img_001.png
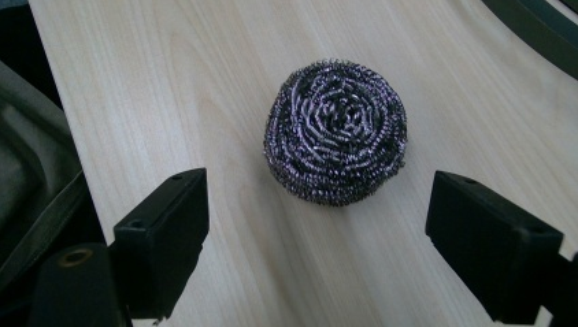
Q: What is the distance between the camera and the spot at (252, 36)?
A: Approx. 6.5 inches.
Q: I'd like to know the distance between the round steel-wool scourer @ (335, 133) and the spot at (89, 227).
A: Approx. 9.4 inches.
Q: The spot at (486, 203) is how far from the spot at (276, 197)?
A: Approx. 3.7 inches.
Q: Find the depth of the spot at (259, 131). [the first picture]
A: Approx. 6.1 inches.
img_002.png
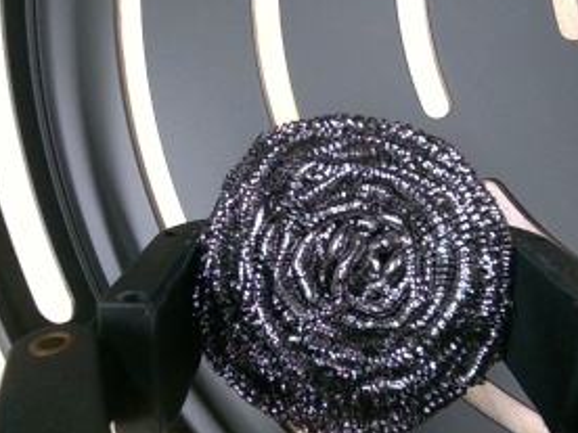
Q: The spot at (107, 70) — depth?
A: Approx. 5.3 inches.
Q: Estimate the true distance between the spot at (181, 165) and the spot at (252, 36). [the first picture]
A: Approx. 3.2 inches.
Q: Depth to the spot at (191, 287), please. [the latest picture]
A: Approx. 3.3 inches.
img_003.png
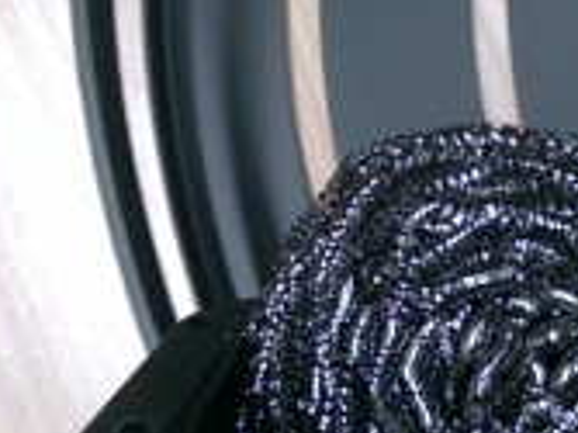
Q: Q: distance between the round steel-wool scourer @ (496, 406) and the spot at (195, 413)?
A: Approx. 1.2 inches.
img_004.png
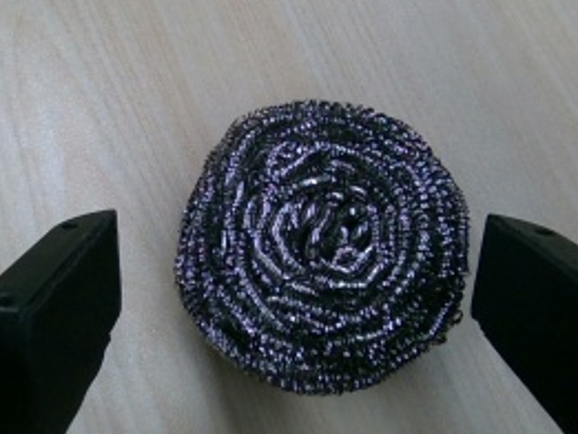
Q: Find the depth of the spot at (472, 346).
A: Approx. 5.1 inches.
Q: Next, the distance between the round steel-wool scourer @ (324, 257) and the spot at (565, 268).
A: Approx. 1.5 inches.
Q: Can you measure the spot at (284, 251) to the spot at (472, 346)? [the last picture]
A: Approx. 2.6 inches.
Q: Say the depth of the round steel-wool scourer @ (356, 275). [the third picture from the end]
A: Approx. 3.1 inches.
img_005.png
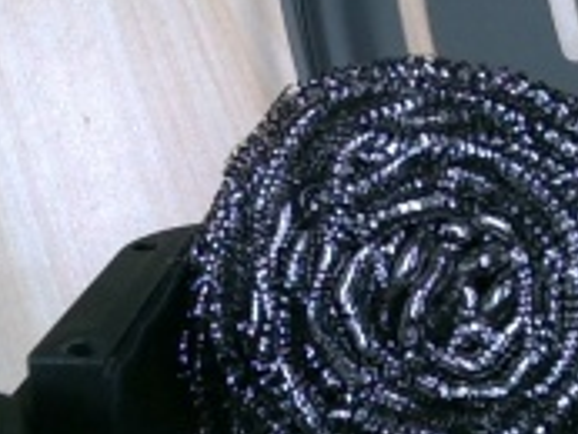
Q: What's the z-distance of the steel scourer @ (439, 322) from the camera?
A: Approx. 3.0 inches.
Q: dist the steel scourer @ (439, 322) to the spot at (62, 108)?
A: Approx. 6.4 inches.
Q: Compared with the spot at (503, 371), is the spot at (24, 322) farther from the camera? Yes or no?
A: Yes.
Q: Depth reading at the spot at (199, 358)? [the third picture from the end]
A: Approx. 3.3 inches.
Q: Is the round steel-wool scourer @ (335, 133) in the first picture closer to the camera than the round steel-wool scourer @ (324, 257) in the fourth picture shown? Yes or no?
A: No.
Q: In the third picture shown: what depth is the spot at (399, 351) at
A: Approx. 3.1 inches.
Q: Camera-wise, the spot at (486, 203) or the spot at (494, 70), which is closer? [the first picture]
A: The spot at (486, 203).
